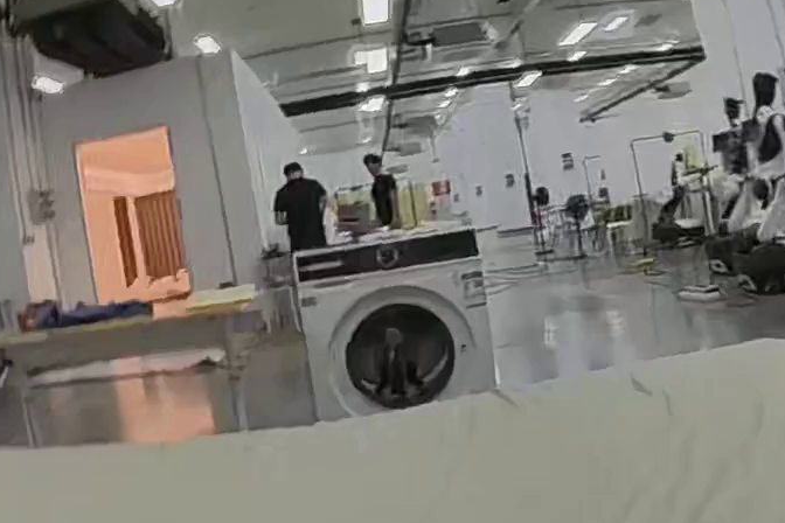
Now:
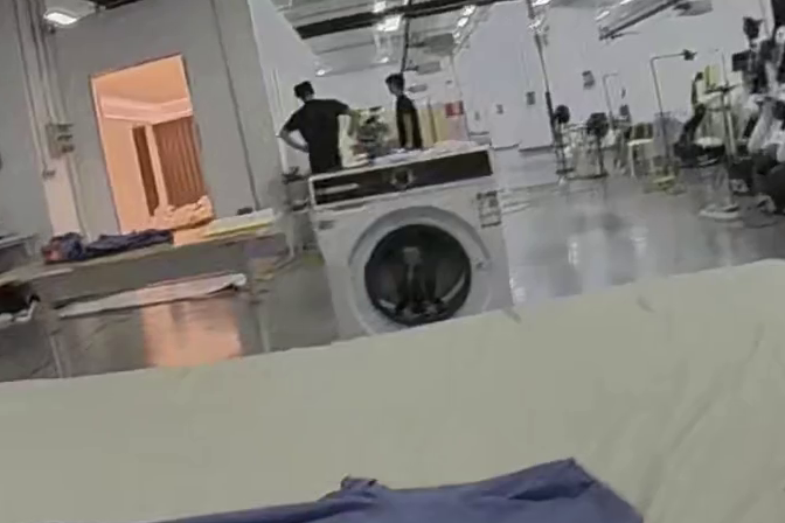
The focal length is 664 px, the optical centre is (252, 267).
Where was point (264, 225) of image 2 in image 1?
[244, 301]
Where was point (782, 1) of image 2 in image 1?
[763, 80]
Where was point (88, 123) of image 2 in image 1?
[70, 191]
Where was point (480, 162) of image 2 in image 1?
[467, 242]
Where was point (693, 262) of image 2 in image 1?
[674, 343]
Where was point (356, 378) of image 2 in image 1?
[340, 460]
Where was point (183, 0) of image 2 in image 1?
[171, 73]
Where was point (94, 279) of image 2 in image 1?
[69, 347]
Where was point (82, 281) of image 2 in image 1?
[57, 349]
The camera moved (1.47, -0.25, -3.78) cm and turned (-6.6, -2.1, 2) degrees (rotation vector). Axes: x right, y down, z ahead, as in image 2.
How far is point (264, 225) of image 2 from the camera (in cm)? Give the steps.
Same point in image 1: (244, 301)
Lens distortion: small
With the camera's turn undone = (244, 301) rotated by (6.6, 2.1, -2) degrees = (268, 224)
Disparity in x = 268 − 264 = 4 px, too small to triangulate
Estimated depth ≈ 200.8 cm
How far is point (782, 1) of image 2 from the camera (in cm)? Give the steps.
Same point in image 1: (763, 80)
Lens distortion: too large to triangulate
Estimated depth ≈ 347.8 cm
